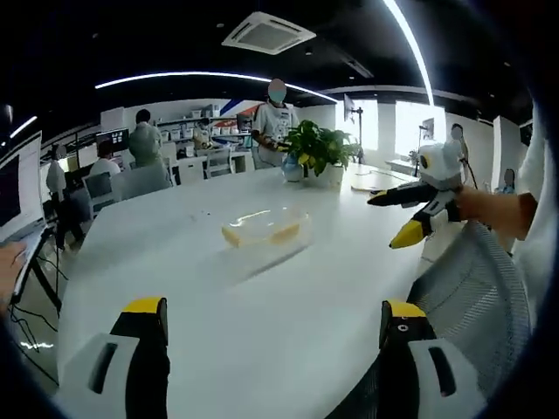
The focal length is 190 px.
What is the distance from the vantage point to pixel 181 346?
6.92 inches

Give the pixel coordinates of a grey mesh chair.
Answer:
(476, 279)

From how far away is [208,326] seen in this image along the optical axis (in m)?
0.21

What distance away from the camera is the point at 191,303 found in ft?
0.82

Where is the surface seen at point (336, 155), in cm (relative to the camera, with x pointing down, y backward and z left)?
(-28.3, -80.1, -27.5)

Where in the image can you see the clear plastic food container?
(266, 227)

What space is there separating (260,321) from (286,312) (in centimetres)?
4.2

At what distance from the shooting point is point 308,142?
0.80 metres

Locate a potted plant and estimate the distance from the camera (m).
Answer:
[319,148], 0.798 m

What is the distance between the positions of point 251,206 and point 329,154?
0.44 meters

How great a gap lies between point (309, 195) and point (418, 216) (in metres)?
0.59

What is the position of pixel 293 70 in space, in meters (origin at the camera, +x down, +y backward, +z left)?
(-4.328, -4.194, -0.478)

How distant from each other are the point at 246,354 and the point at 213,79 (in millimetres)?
6298

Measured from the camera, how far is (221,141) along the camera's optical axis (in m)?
5.29

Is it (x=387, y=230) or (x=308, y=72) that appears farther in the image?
(x=308, y=72)

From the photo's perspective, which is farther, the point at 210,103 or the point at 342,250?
the point at 210,103

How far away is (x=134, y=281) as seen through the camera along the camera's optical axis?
274 mm

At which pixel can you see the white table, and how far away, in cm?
(175,253), 37.9 cm

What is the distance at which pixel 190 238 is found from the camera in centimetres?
44.5

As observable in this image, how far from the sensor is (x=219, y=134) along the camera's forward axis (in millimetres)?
5249

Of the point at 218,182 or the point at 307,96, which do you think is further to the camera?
the point at 307,96
